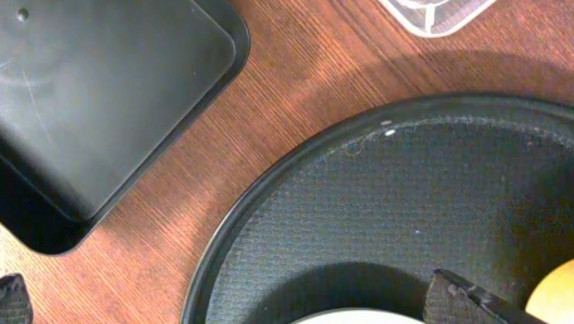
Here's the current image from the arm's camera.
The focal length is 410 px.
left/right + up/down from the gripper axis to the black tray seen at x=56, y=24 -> 11.6cm to the left / 2.8cm up.
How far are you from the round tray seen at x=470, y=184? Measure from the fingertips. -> 22.9cm.
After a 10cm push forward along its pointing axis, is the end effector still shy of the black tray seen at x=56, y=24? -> Yes.
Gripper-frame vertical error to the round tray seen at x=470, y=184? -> 6.4cm down.
